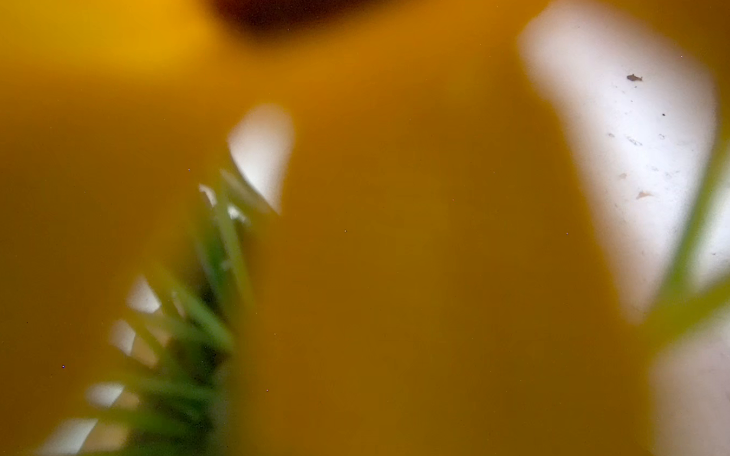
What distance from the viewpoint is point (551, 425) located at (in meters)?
0.119

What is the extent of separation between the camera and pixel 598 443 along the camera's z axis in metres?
0.081

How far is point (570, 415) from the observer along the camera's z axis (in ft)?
0.301

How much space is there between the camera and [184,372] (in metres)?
0.138

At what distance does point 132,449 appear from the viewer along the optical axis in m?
0.072

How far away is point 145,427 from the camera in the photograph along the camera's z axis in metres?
0.089
